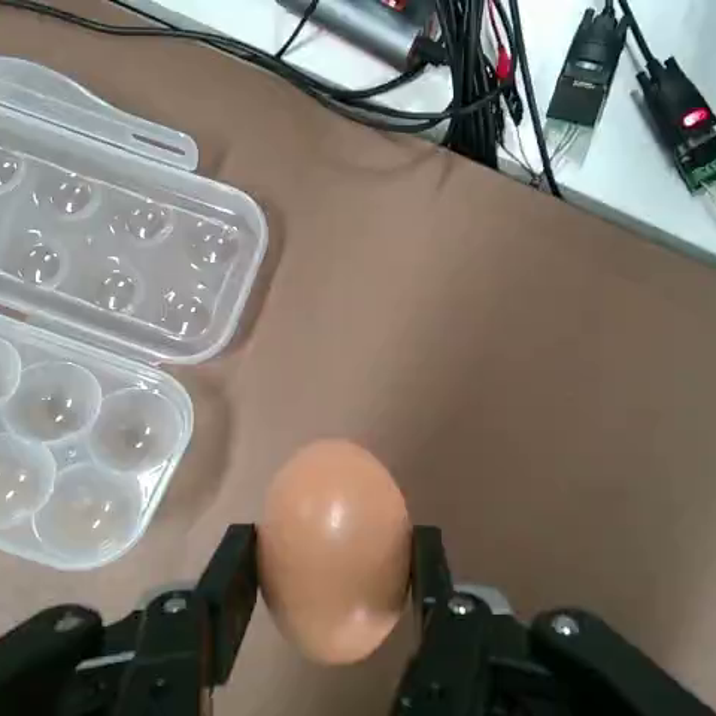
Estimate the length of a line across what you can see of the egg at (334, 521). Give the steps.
Actual size ~ 5.8 cm
Opposite edges: (334, 440), (334, 664)
Size in pixels = 664 - 440 = 224 px
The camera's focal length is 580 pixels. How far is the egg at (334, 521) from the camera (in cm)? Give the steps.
Distance = focal length * actual size / size in pixels = 580 * 5.8 / 224 = 15.0 cm
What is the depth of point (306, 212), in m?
0.363
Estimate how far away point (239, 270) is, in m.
0.352
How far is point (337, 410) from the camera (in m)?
0.351
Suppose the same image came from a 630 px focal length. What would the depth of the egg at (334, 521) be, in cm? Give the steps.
Distance = focal length * actual size / size in pixels = 630 * 5.8 / 224 = 16.3 cm
